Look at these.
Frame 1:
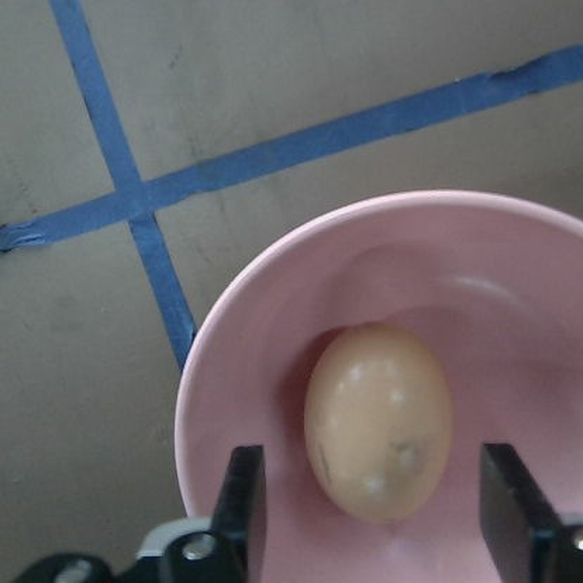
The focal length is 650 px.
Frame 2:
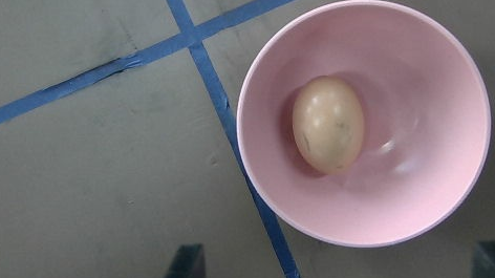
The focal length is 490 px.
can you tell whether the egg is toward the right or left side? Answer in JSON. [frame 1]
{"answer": "right"}

